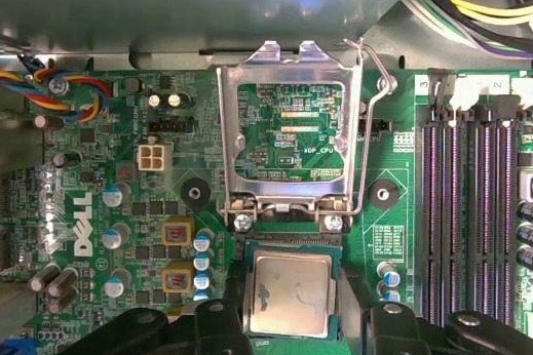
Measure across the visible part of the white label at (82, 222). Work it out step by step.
Real span ≈ 2.4 cm
Opposite edges: (82, 197), (83, 257)
Span in pixels = √((83 − 82)² + (257 − 197)²) = 60 px
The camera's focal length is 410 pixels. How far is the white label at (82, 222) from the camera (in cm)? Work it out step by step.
Depth = focal length × real span / span in pixels = 410 × 2.4 / 60 = 16.4 cm
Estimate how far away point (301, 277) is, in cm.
15.6
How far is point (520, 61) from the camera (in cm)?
16.7
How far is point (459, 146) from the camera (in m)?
0.154
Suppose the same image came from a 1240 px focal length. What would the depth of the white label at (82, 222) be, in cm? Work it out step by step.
Depth = focal length × real span / span in pixels = 1240 × 2.4 / 60 = 49.6 cm
